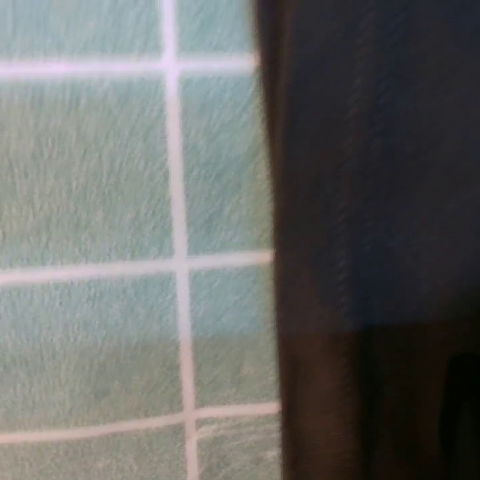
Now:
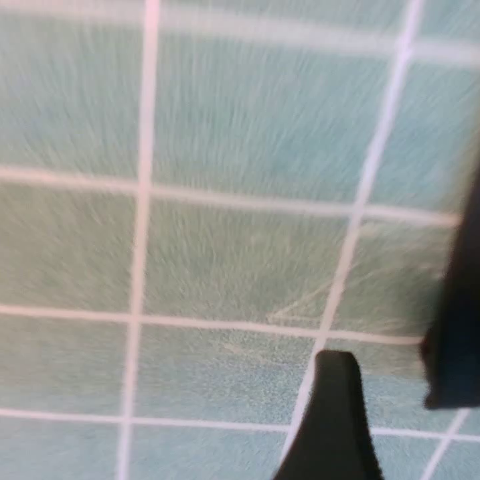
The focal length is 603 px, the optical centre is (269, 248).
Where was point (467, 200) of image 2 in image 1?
[286, 386]
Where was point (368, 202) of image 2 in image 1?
[196, 407]
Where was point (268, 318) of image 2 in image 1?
out of view
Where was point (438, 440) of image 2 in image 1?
out of view
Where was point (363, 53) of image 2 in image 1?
[143, 284]
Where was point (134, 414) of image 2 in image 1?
out of view
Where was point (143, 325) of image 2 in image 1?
out of view
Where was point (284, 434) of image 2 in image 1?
out of view
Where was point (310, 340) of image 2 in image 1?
out of view
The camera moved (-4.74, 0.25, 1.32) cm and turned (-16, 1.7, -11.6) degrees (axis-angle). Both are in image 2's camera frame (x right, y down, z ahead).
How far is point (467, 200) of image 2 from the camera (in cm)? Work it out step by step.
Match in image 1: (286, 386)
Lens distortion: small
Corrected for the turn = (286, 386) rotated by (16, -1.7, 11.6) degrees = (257, 215)
Shift in x = 257 - 467 = -210 px
Pixels from centre = 257 - 269 = -12 px
Depth = (focal length × move right - pixels from centre × move ahead) / shift = (603 × (-4.74) - (-12) × 1.32) / (-210) = (-2858.22 - (-15.84)) / (-210) = -2842.38 / (-210) = 13.5 cm
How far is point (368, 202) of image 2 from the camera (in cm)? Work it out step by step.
Match in image 1: (196, 407)
Lens distortion: small
Corrected for the turn = (196, 407) rotated by (16, -1.7, 11.6) degrees = (167, 217)
Shift in x = 167 - 368 = -201 px
Pixels from centre = 167 - 269 = -102 px
Depth = (focal length × move right - pixels from centre × move ahead) / shift = (603 × (-4.74) - (-102) × 1.32) / (-201) = (-2858.22 - (-134.64)) / (-201) = -2723.58 / (-201) = 13.6 cm
